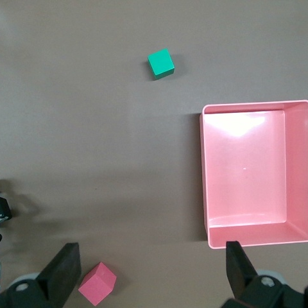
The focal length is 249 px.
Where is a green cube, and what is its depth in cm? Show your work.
Location: (161, 63)
Edge pixels: (156, 52), (166, 76)
Apparent size = sqrt((166 - 156)^2 + (76 - 52)^2) = 26 px
Real size ≈ 5.7 cm
Distance from the camera = focal length * real size / apparent size = 249 * 5.7 / 26 = 54.6 cm
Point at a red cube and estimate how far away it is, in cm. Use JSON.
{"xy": [97, 283], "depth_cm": 59.7}
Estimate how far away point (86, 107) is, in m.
0.617
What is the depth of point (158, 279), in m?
0.660
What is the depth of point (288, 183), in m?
0.643
